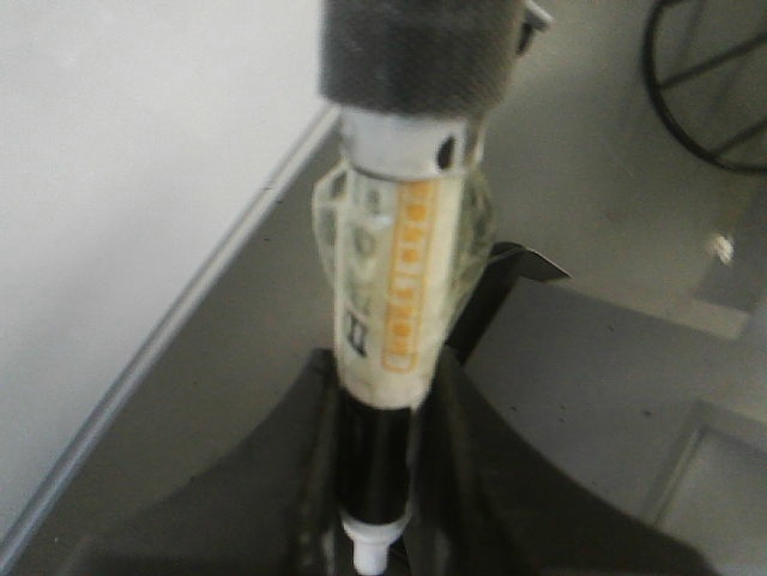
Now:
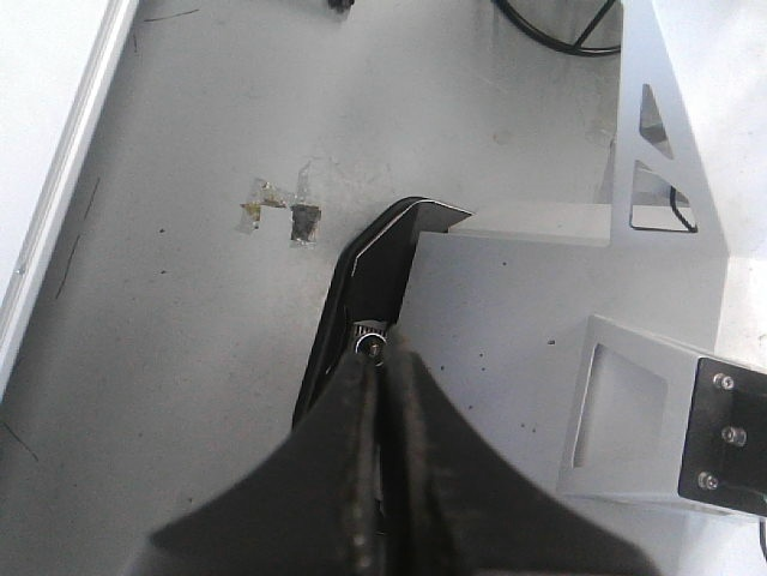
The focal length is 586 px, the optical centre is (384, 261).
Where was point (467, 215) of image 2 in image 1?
[564, 275]
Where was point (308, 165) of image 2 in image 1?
hidden
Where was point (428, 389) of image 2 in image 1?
on the gripper
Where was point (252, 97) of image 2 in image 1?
hidden
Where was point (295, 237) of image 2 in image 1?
hidden
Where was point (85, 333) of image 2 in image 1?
hidden
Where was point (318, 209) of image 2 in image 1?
hidden
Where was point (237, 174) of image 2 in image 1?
hidden
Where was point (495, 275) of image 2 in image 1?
[597, 335]
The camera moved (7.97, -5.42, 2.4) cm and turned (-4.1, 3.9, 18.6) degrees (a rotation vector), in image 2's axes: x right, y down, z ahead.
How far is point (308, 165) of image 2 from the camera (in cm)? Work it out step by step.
Match in image 1: hidden, so can't triangulate
Depth ≈ 101.1 cm
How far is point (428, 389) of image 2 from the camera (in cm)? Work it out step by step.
Match in image 1: it moves with the camera, so can't triangulate
Depth ≈ 10.2 cm
